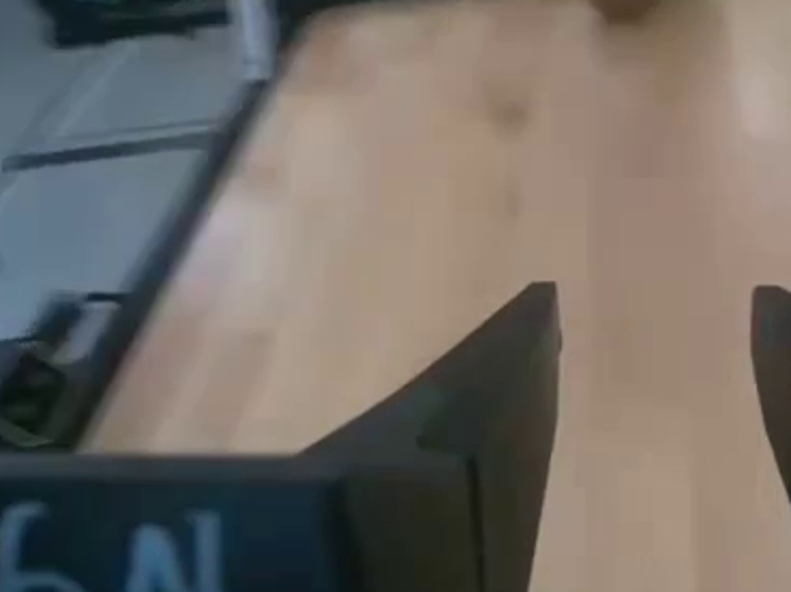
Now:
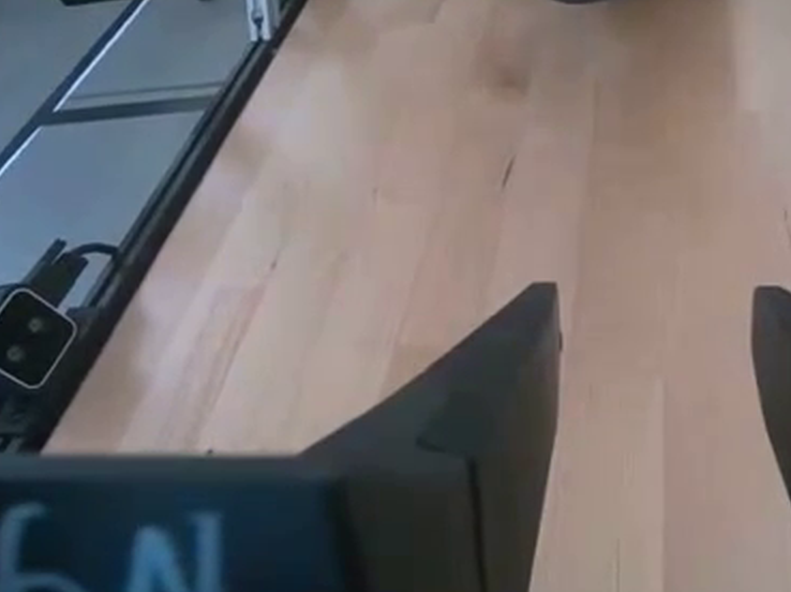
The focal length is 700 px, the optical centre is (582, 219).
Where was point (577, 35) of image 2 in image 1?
[575, 66]
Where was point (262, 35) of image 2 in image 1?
[257, 75]
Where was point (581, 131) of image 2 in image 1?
[585, 162]
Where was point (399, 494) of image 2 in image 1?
on the gripper
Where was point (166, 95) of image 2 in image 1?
[152, 134]
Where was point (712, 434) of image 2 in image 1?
[735, 461]
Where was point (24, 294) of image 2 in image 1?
[27, 345]
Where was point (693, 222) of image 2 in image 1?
[702, 248]
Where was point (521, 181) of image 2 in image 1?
[527, 213]
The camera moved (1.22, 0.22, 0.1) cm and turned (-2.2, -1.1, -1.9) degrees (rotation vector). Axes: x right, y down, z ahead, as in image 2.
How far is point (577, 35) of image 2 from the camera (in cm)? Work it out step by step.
Match in image 1: (575, 66)
Lens distortion: small
Corrected for the turn = (575, 66) rotated by (2.2, 1.1, 1.9) degrees = (594, 38)
Shift in x = 594 − 577 = 17 px
Pixels from centre = 594 − 582 = 12 px
Depth = (focal length × move right − pixels from centre × move ahead) ÷ shift = (700 × 1.22 − 12 × 0.1) ÷ 17 = (854 − 1.2) ÷ 17 = 852.8 ÷ 17 = 50.2 cm
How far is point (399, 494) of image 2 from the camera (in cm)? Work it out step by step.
Match in image 1: it moves with the camera, so can't triangulate
Estimated depth ≈ 4.6 cm
